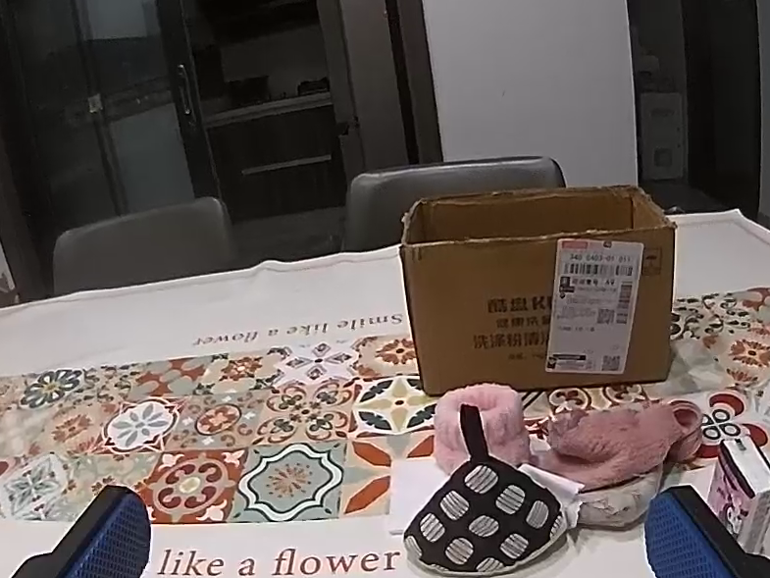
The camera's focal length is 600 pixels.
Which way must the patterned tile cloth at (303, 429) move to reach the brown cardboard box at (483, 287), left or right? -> right
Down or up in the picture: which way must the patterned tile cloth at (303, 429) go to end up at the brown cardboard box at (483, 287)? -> up
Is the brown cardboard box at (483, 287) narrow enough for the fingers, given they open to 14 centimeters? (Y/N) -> N
